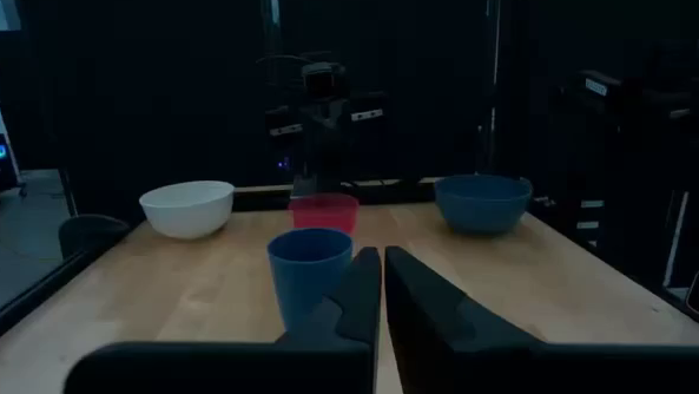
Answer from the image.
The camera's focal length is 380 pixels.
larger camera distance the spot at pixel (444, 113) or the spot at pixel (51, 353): the spot at pixel (444, 113)
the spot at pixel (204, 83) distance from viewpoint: 1.099 m
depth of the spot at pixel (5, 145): 3.281 m
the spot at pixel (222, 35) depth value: 1.069 m
